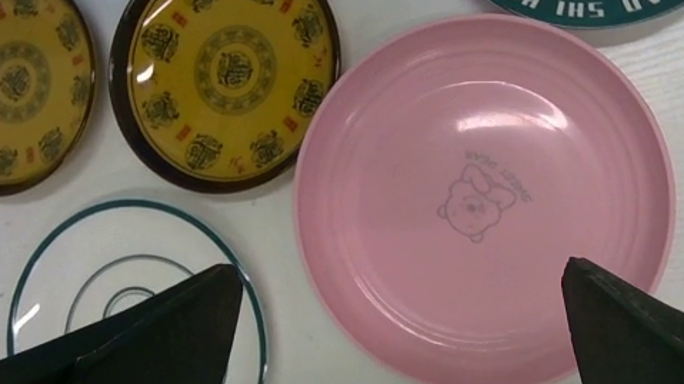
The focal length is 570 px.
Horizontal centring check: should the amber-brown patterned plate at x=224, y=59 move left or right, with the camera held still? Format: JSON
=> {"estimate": "right"}
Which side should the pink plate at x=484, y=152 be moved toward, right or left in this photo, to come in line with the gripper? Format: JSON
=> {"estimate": "left"}
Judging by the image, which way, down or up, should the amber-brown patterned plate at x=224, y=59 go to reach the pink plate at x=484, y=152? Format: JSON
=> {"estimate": "down"}
